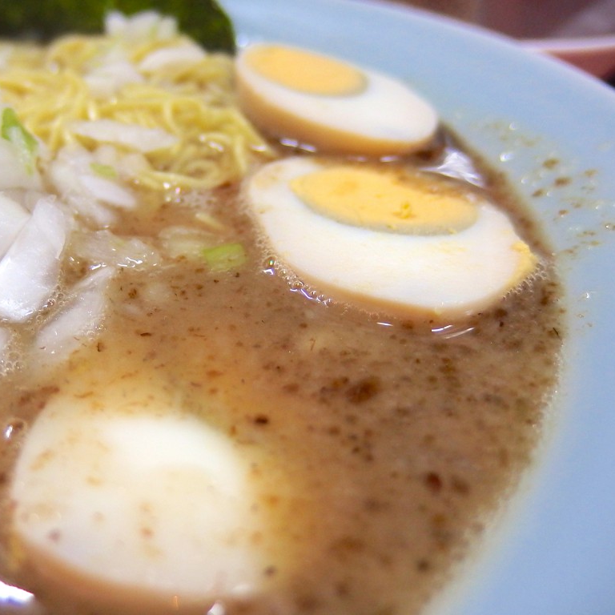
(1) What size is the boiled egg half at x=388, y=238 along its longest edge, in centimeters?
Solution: ~5 cm
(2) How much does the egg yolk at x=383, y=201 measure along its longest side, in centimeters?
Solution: ~3 cm
